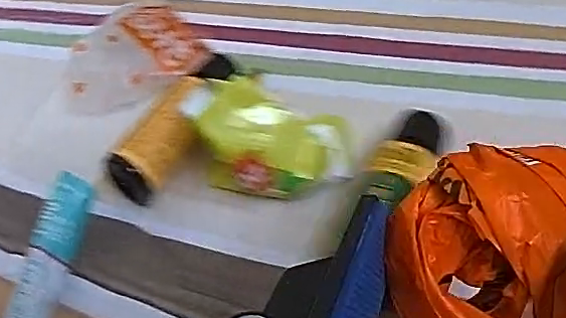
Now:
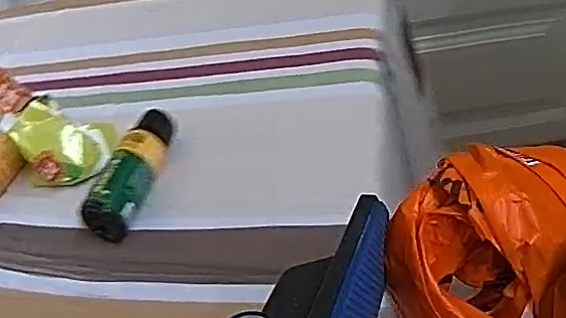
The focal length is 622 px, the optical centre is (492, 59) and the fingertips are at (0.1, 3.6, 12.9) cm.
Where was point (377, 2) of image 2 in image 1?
out of view
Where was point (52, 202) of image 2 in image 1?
[245, 219]
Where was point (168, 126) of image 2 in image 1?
[436, 137]
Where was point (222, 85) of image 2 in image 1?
[486, 80]
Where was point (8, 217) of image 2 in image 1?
[174, 231]
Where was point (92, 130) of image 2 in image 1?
[320, 126]
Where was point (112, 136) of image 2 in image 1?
[349, 138]
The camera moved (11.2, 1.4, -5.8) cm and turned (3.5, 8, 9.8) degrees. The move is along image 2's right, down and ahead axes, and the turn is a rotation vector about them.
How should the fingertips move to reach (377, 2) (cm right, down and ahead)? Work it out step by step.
In image 1: out of view, so can't triangulate
Depth by eye: about 37.9 cm
Right of the camera = (x - centre x) * depth / focal length = (377 - 492) * 37.9 / 622 = -7.0 cm
Down from the camera = (y - centre y) * depth / focal length = (2 - 59) * 37.9 / 622 = -3.5 cm
Offset = (right, down, depth) - fingertips = (-7.0, -3.5, 37.9) - (0.1, 3.6, 12.9) = (-7.1, -7.1, 25.0) cm
Between the fingers? no
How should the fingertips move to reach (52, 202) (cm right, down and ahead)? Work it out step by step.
In image 1: (245, 219)
Lens distortion: too large to triangulate
Depth by eye: about 24.0 cm
Right of the camera: about -21.3 cm
Down from the camera: about 6.9 cm
Offset = (right, down, depth) - fingertips = (-21.3, 6.9, 24.0) - (0.1, 3.6, 12.9) = (-21.4, 3.3, 11.1) cm
Between the fingers? no
